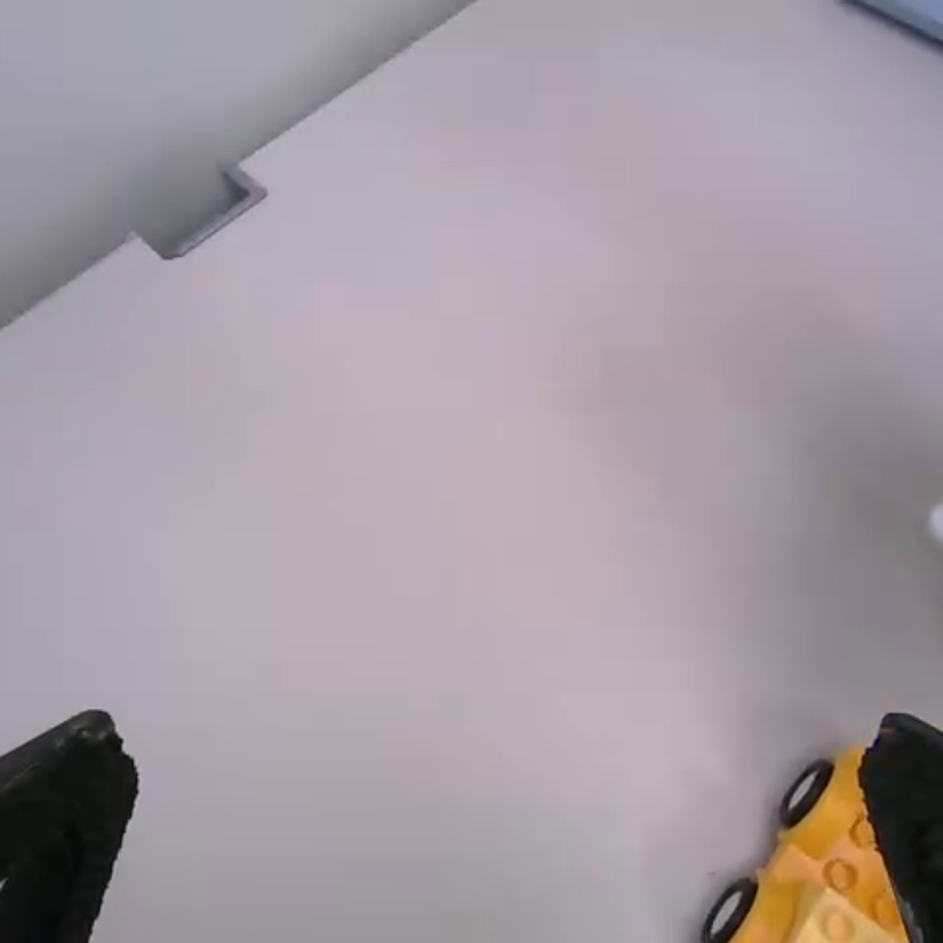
Question: what's the side-to-side gap from the fingers to the car near 820,865
Report lengths in cm. Answer in JSON. Use signs: + is right.
Answer: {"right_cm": 10.5}

Question: Given the gripper's current pointing direction, how far ahead of the fingertips is the car near 820,865 in cm? Answer in JSON.
Answer: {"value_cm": 9.4}

Question: I'd like to know the vertical offset, gripper frame, from my fingers' line to the car near 820,865. Report lengths in cm. Answer in JSON. Positive means down.
Answer: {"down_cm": 14.5}

